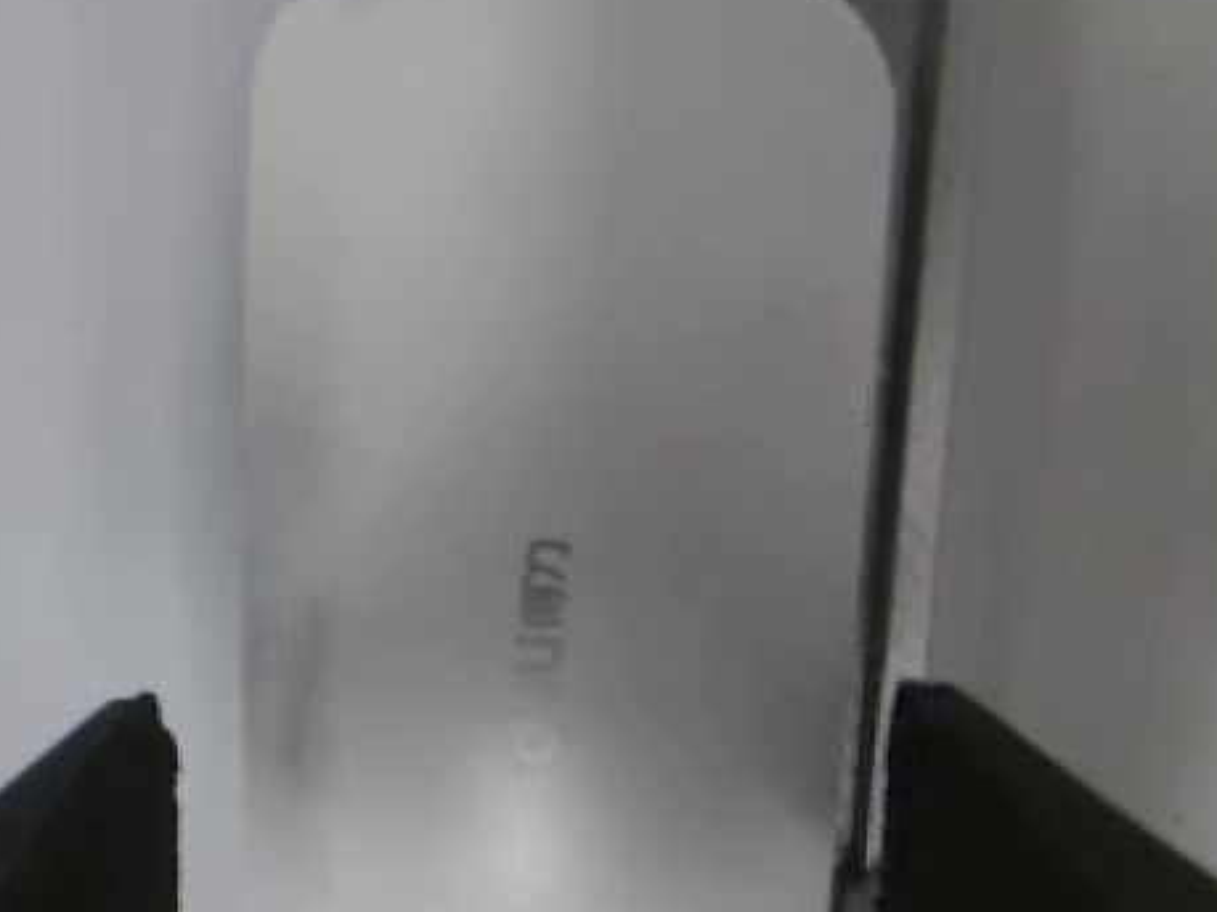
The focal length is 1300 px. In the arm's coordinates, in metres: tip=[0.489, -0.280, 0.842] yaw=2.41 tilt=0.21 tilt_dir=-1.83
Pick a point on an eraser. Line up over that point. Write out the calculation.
Eraser: at (574, 555)
Spot straight below the gripper: (530, 738)
Gap right in the image ~ 0.004 m
Gap up in the image ~ 0.018 m
Image right, in the arm's axes = (cos(yaw), sin(yaw)) = (cos(2.41), sin(2.41)) = (-0.744, 0.668)
Image up, in the arm's axes = (-sin(yaw), cos(yaw)) = (-0.668, -0.744)
Move = gap right * image right + gap up * image up = 0.004 * (-0.744, 0.668) + 0.018 * (-0.668, -0.744) = (-0.015, -0.011) m
Goal = tip + move = (0.489, -0.280) + (-0.015, -0.011) = (0.474, -0.291) m
Length of the move = sqrt((-0.015)**2 + (-0.011)**2) = 0.019 m
Lined up to begin with (within 0.02 m)? 0.019 < 0.02, so yes
